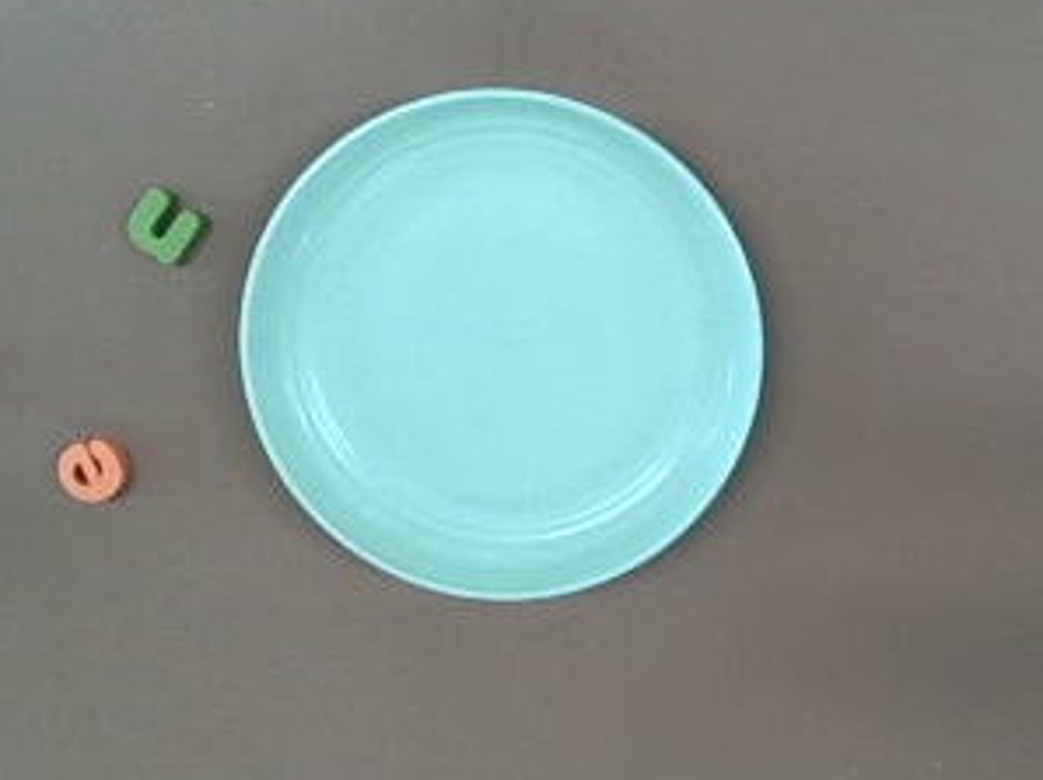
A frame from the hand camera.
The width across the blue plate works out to 19.8 cm.
